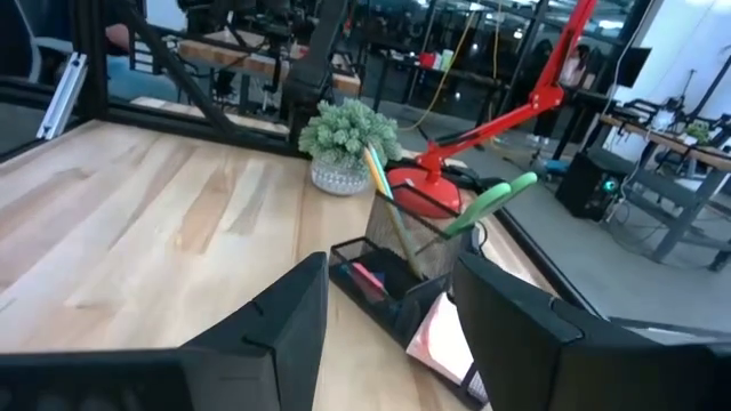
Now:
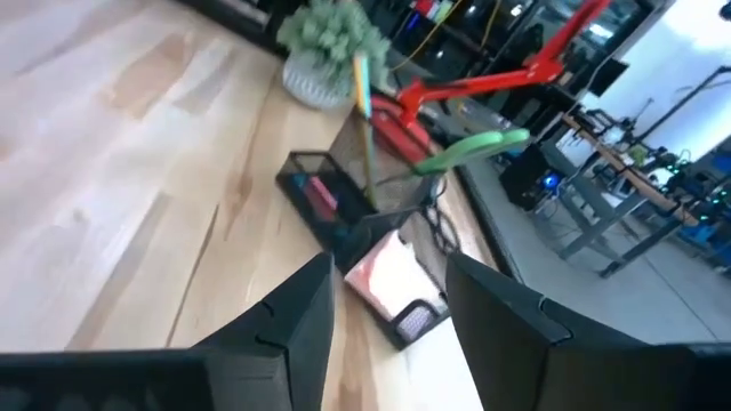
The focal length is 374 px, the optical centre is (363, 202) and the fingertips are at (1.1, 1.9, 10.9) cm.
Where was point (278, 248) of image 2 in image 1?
[339, 337]
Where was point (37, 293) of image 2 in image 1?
out of view
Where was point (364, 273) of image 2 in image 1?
[423, 342]
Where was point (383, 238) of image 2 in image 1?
[433, 304]
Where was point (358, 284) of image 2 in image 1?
[420, 355]
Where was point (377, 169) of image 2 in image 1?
[411, 240]
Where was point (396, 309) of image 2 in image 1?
[462, 371]
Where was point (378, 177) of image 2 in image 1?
[416, 246]
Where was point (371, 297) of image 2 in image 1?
[436, 364]
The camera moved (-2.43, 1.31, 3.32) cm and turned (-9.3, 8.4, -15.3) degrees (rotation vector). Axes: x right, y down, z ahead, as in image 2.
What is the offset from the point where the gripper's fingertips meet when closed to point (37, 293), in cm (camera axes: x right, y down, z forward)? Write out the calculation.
Match in image 1: out of view, so can't triangulate
Depth ≈ 19.4 cm
Right of the camera ≈ -17.2 cm
Down from the camera ≈ 4.8 cm
From the fingertips = (right, down, depth) - fingertips = (-17.2, 4.8, 19.4) - (1.1, 1.9, 10.9) = (-18.3, 2.9, 8.5) cm
If I closed now, would that point be between the fingertips? no
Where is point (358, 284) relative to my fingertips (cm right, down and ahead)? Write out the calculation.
Match in image 1: (420, 355)
Lens distortion: small
Without the rotation = (420, 355) rotated by (9.3, -8.4, 15.3) degrees = (332, 290)
Disparity in x = 332 - 358 = -26 px
Pixels from centre = 332 - 363 = -31 px
Depth = (focal length · move right - pixels from centre · move ahead) / disparity = (374 · (-2.43) - (-31) · 3.32) / (-26) = (-908.82 - (-102.92)) / (-26) = -805.9 / (-26) = 31.0 cm
Right of the camera = (x - centre x) · depth / focal length = (358 - 363) · 31.0 / 374 = -0.4 cm
Down from the camera = (y - centre y) · depth / focal length = (284 - 202) · 31.0 / 374 = 6.8 cm
From the fingertips = (right, down, depth) - fingertips = (-0.4, 6.8, 31.0) - (1.1, 1.9, 10.9) = (-1.5, 4.9, 20.1) cm
If I closed now, would that point be between the fingertips? no
